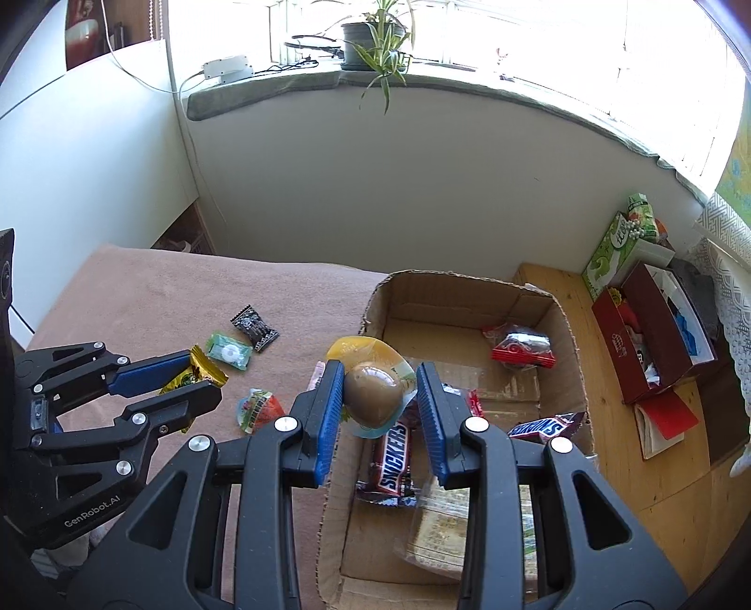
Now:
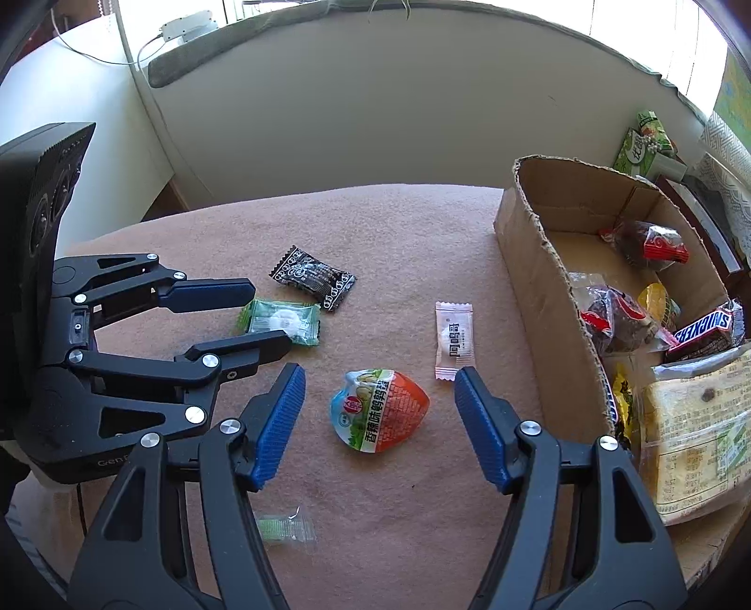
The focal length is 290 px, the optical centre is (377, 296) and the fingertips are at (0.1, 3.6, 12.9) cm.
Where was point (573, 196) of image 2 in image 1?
[454, 299]
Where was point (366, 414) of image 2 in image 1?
[251, 412]
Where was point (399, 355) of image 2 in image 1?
[285, 387]
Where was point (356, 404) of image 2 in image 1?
[248, 405]
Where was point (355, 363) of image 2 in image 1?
[260, 385]
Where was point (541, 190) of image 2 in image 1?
[419, 294]
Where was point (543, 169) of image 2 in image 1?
[417, 280]
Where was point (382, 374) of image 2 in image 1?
[266, 394]
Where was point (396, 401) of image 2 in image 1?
[267, 409]
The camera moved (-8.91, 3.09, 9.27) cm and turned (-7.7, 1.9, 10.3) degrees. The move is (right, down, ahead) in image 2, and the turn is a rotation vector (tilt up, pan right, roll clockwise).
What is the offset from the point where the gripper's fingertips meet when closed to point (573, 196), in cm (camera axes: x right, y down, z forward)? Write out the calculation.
In image 1: (454, 299)
Lens distortion: too large to triangulate
Depth by eye ≈ 17.1 cm
Right of the camera ≈ 14.6 cm
Down from the camera ≈ -7.4 cm
Offset = (right, down, depth) - fingertips = (14.6, -7.4, 17.1) - (0.1, 3.6, 12.9) = (14.5, -11.0, 4.2) cm
Between the fingers? no
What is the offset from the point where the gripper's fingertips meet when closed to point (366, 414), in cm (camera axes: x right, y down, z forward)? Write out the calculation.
In image 1: (251, 412)
Lens distortion: too large to triangulate
Depth by eye ≈ 12.2 cm
Right of the camera ≈ -0.5 cm
Down from the camera ≈ 5.3 cm
Offset = (right, down, depth) - fingertips = (-0.5, 5.3, 12.2) - (0.1, 3.6, 12.9) = (-0.6, 1.7, -0.7) cm
Between the fingers? maybe
